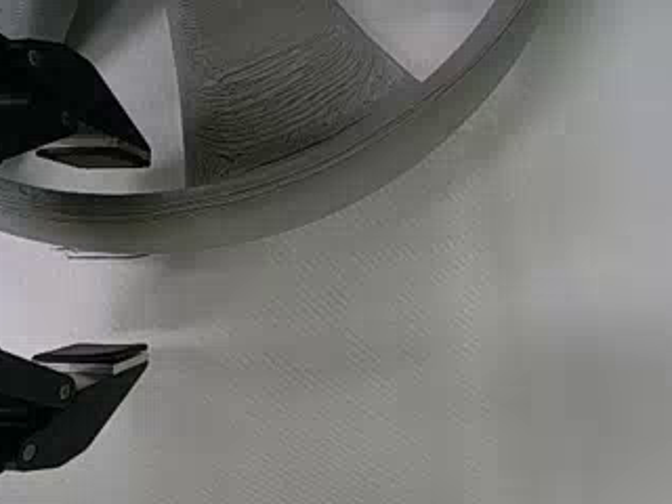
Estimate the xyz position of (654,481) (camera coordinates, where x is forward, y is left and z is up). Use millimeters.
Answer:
(158, -114, -82)

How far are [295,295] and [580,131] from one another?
0.424 feet

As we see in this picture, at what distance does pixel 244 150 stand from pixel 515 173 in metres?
0.104

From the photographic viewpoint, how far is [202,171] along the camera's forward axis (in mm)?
168

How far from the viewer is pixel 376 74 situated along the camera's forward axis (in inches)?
6.59

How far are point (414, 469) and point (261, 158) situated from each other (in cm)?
12.5

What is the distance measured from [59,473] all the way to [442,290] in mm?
156

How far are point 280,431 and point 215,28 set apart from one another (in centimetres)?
15.3

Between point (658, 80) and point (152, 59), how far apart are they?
20.4 centimetres

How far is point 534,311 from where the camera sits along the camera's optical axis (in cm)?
16.8

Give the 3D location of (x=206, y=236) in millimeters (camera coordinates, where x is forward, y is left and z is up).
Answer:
(133, 38, 5)

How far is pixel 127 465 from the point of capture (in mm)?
164

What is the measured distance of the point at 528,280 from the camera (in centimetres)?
17.0

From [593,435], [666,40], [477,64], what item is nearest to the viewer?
[477,64]

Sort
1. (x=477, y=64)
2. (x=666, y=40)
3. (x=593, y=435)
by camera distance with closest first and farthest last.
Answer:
(x=477, y=64) → (x=593, y=435) → (x=666, y=40)

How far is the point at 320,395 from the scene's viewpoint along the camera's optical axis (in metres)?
0.166

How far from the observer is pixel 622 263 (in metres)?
0.170

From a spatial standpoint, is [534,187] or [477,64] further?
[534,187]

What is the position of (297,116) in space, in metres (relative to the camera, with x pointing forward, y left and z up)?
(0.167, 0.014, 0.050)

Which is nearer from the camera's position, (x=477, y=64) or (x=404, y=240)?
(x=477, y=64)

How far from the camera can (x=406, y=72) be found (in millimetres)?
170

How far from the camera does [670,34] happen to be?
0.182m
